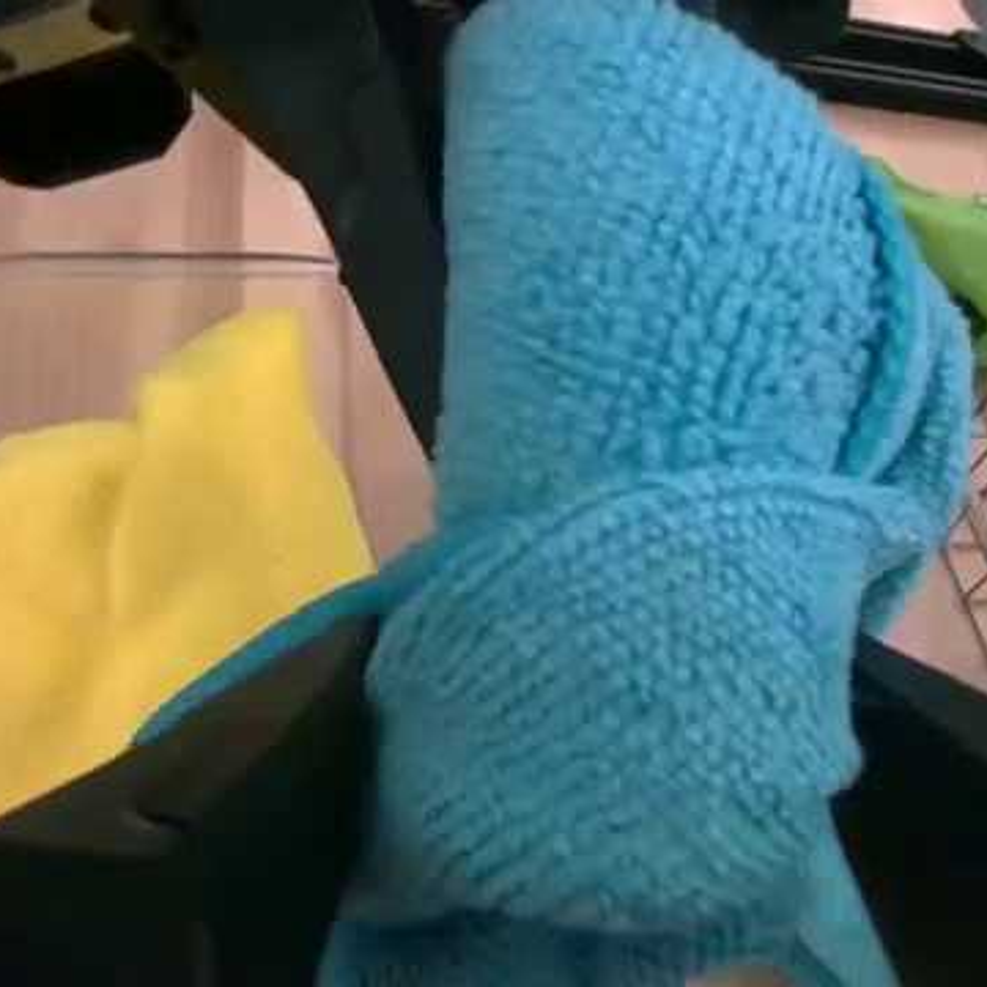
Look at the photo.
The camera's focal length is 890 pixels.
(1) To place the blue towel at pixel (708, 374) at the yellow cloth at pixel (135, 535), would a person move it down or up in the picture?
Solution: Down
(2) If the blue towel at pixel (708, 374) stays put, does the yellow cloth at pixel (135, 535) need a nudge closer to the camera or farther from the camera to meet it?
Solution: Closer
(3) Would the blue towel at pixel (708, 374) need to be nudged right or left to be horizontally centred in the image?
Solution: Left
(4) Which way must the blue towel at pixel (708, 374) move to reach the yellow cloth at pixel (135, 535), left or right?
Solution: Left
